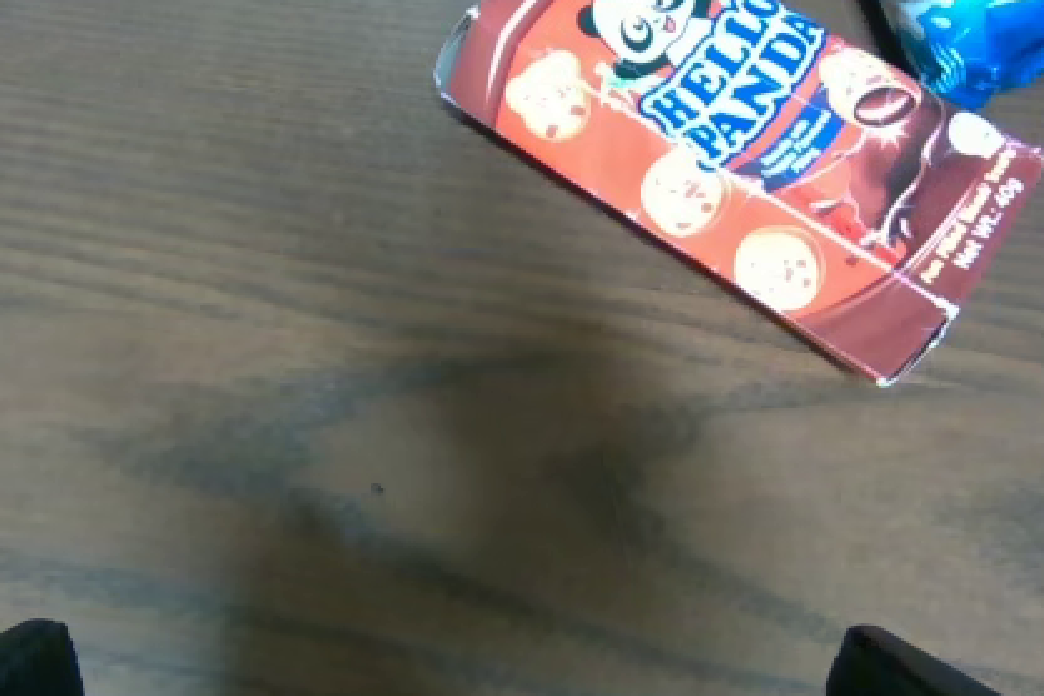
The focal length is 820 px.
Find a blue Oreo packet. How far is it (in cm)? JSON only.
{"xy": [995, 16], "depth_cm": 22.3}
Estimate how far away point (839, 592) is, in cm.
19.8
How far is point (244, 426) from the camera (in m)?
0.207
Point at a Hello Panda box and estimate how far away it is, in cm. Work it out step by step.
Location: (817, 179)
Edges: (663, 241), (802, 16)
Span in the image = sqrt((802 - 663)^2 + (241 - 16)^2) = 264 px
True span ≈ 6.7 cm
Depth = focal length * true span / span in the image = 820 * 6.7 / 264 = 20.8 cm
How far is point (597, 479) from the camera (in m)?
0.206
